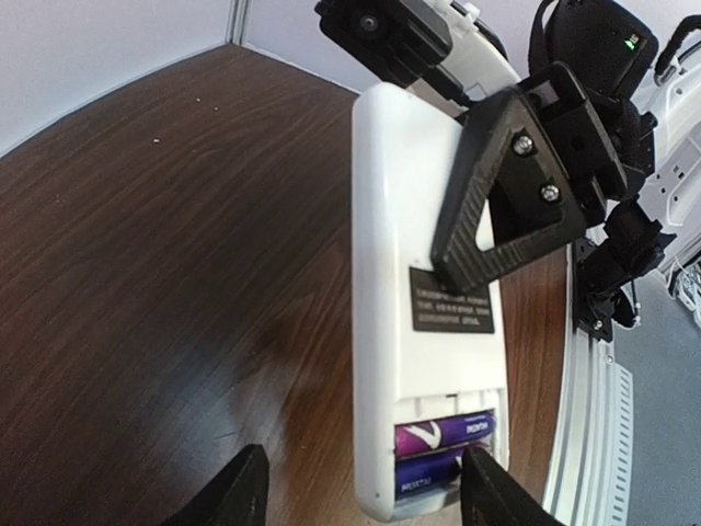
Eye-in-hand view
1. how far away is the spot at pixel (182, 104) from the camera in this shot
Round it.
17 inches
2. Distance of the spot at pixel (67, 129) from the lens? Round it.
14 inches
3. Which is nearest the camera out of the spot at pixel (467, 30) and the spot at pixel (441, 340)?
the spot at pixel (441, 340)
